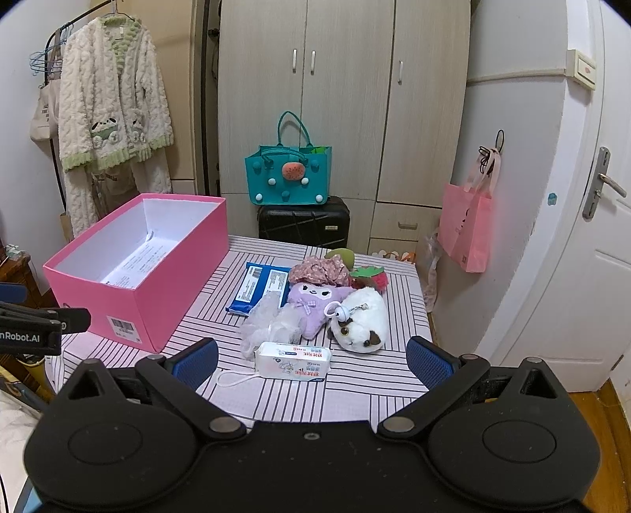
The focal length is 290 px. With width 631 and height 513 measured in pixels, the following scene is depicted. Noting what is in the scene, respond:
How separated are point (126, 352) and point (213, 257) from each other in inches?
9.00

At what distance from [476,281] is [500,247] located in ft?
0.61

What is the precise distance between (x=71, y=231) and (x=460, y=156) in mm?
1942

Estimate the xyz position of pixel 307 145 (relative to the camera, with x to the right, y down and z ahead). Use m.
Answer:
(-0.013, -0.521, 1.112)

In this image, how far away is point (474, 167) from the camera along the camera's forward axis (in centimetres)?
93.1

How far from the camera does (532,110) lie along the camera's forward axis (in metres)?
0.57

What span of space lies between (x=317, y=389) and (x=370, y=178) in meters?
1.08

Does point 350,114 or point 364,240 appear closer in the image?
point 350,114

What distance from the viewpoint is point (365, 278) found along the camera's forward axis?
462 mm

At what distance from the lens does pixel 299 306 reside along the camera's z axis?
0.40 meters

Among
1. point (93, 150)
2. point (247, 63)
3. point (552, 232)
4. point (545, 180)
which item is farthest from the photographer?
point (247, 63)

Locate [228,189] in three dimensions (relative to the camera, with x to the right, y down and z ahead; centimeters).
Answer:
(-37.2, -38.3, 124.4)

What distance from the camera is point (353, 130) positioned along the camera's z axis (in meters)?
1.10

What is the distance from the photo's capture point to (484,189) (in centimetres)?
87.3

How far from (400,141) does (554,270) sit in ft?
2.62

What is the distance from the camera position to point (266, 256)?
1.851 feet

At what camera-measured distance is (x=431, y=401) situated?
0.213 feet

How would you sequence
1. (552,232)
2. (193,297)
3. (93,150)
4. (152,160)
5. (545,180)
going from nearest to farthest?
(193,297) → (545,180) → (552,232) → (93,150) → (152,160)

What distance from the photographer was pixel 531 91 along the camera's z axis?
55.2 cm

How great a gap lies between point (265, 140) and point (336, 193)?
38.8 centimetres

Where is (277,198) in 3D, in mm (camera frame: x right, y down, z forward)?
(-127, -289, 1084)

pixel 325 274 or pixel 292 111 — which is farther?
pixel 292 111
